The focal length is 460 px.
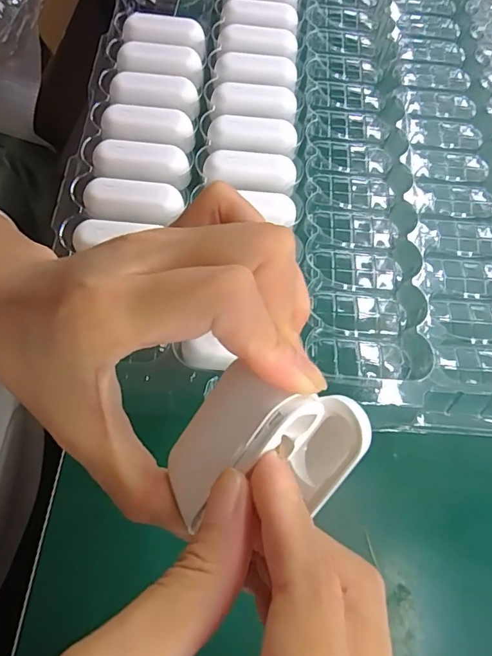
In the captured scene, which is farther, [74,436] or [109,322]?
[74,436]

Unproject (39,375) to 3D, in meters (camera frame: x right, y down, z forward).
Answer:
(-0.068, 0.014, 0.159)

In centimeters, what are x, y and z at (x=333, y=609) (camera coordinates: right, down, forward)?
(1.9, 6.0, 11.2)

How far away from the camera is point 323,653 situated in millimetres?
106

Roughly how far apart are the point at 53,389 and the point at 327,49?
0.349 m

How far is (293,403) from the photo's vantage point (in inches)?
5.67

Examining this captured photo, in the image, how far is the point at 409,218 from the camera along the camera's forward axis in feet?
1.061

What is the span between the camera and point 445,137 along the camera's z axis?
13.49 inches

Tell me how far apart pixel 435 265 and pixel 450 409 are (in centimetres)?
9.7

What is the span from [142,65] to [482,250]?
0.280 meters

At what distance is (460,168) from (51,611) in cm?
37.9

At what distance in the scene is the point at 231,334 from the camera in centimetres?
13.2

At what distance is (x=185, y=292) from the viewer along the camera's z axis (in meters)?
0.130

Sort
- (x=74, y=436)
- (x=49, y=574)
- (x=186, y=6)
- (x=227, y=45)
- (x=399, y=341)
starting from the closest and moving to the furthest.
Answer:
(x=74, y=436) < (x=49, y=574) < (x=399, y=341) < (x=227, y=45) < (x=186, y=6)

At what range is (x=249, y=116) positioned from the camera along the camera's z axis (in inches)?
12.24

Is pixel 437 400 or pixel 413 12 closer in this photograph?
pixel 437 400

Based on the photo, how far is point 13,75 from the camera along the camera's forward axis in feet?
2.806

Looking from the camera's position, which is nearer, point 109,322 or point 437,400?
point 109,322

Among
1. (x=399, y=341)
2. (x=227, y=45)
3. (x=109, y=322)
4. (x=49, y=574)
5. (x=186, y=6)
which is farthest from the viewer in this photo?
(x=186, y=6)

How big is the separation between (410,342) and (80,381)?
21.5 cm

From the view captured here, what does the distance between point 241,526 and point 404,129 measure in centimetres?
31.9

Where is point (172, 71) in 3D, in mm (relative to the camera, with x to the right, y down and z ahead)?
(-55, -192, 320)

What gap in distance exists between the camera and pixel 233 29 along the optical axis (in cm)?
33.5
